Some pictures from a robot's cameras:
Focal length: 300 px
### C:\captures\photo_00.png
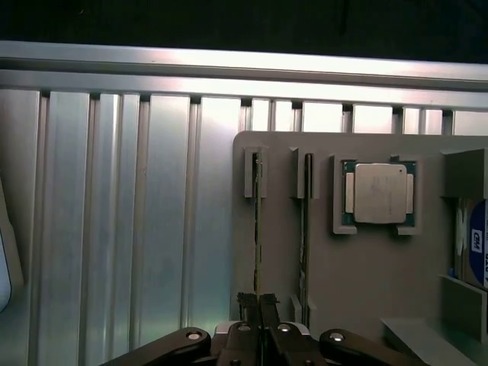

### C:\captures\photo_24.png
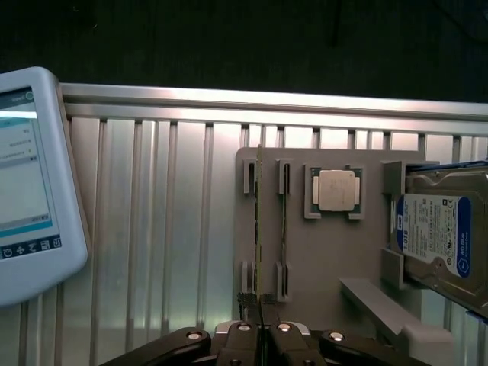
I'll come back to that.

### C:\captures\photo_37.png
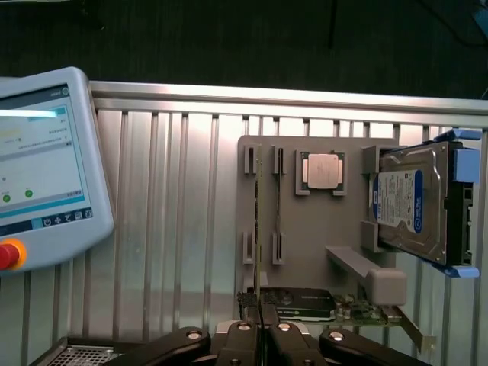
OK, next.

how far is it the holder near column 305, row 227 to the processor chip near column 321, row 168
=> 3.1 in
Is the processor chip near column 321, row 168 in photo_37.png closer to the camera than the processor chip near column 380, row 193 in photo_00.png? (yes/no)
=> No
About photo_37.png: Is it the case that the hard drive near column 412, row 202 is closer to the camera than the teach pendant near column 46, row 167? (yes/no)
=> Yes
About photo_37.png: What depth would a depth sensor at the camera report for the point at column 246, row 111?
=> 15.5 in
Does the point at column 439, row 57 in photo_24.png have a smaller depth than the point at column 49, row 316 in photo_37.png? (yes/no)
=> No
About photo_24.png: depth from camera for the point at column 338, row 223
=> 12.9 in
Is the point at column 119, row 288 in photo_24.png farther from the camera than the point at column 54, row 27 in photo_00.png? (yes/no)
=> No
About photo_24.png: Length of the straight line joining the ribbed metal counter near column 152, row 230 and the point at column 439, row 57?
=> 54.2 in
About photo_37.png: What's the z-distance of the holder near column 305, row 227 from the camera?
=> 15.2 in
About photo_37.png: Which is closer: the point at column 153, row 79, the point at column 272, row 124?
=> The point at column 272, row 124
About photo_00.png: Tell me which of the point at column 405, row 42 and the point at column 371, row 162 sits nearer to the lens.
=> The point at column 371, row 162
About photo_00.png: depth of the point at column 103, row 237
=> 9.2 in
